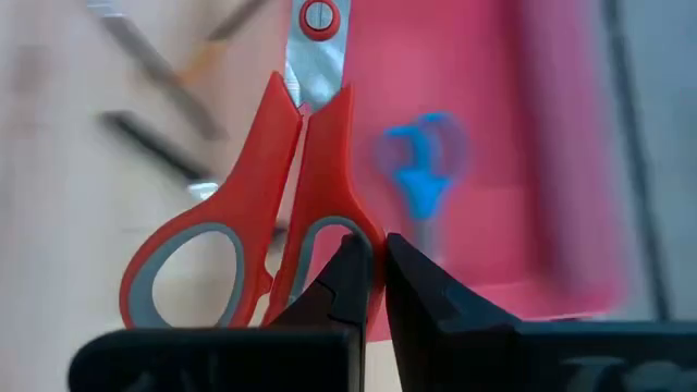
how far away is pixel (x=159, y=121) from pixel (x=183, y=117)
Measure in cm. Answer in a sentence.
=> The real-world distance between pixel (x=183, y=117) and pixel (x=159, y=121) is approximately 1.5 cm.
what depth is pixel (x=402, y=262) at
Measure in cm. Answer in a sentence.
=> The distance between the lens and pixel (x=402, y=262) is 8.4 cm.
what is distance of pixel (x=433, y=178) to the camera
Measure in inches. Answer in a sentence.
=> The range from the camera to pixel (x=433, y=178) is 10.1 in.
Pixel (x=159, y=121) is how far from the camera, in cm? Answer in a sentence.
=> The distance between the lens and pixel (x=159, y=121) is 23.1 cm.
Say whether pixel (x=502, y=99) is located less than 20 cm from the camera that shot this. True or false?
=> False
